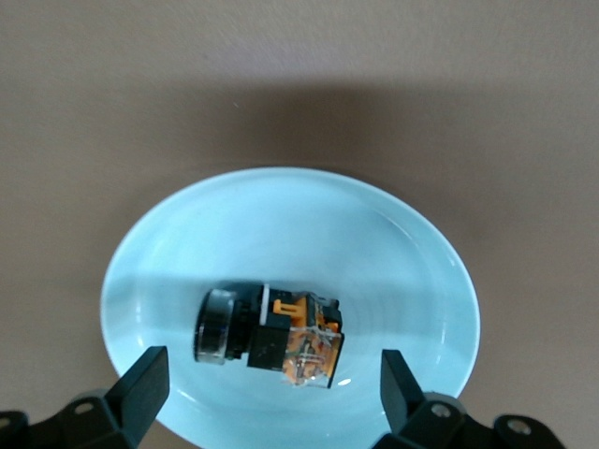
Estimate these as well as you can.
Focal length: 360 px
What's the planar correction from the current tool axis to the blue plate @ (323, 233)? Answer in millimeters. It's 21 mm to the right and 55 mm up.
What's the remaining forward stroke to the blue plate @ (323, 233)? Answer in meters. Roughly 0.017 m ahead of the tips.
